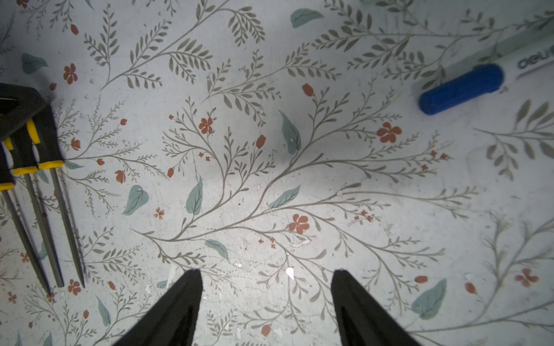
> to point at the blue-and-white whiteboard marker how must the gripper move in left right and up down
128 millimeters right and 80 millimeters up.
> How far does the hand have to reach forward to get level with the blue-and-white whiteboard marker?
About 64 millimeters.
